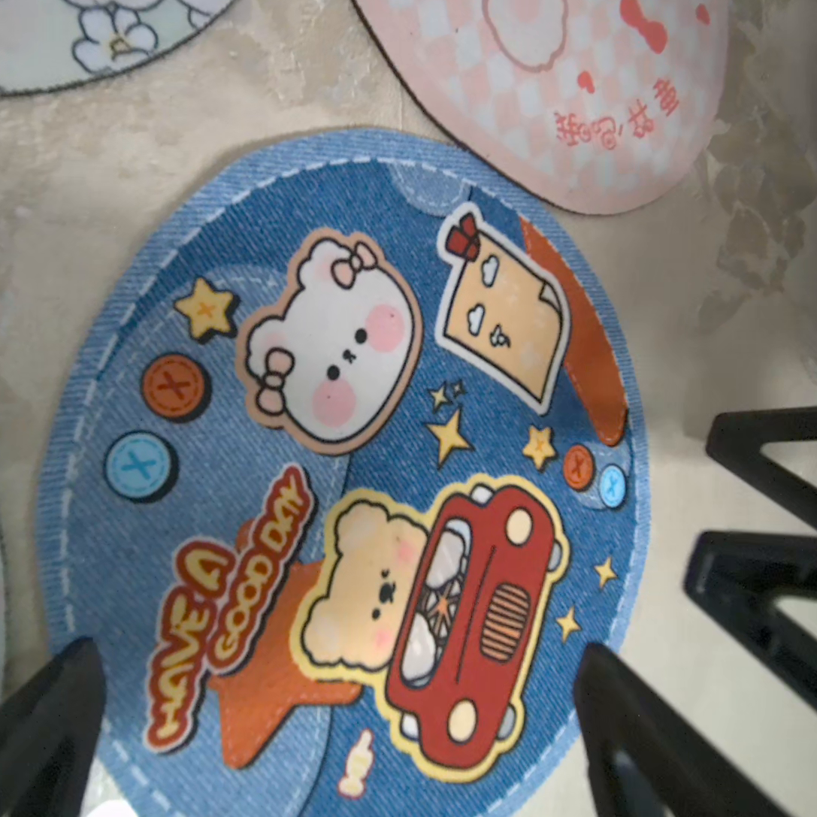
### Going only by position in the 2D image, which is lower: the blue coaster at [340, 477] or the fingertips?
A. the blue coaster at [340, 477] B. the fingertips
B

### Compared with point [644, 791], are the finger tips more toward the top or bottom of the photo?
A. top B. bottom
A

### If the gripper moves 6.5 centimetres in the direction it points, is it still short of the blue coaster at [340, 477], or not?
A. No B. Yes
A

